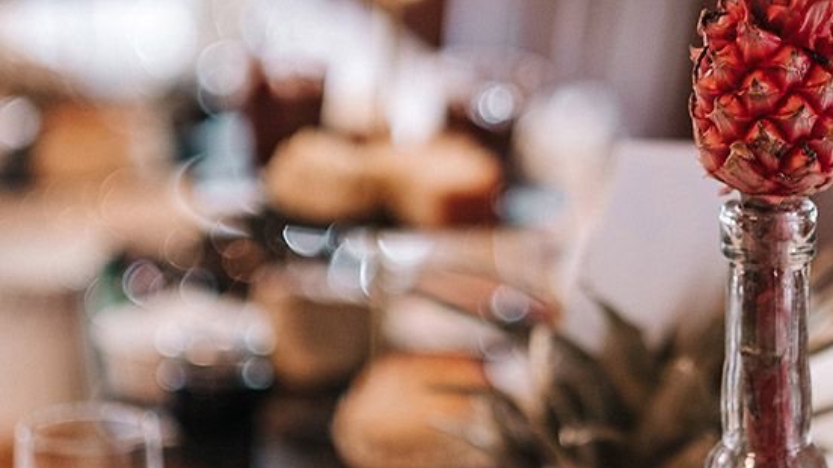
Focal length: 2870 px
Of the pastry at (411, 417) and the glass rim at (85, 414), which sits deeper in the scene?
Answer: the pastry
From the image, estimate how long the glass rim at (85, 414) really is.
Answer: roughly 0.05 m
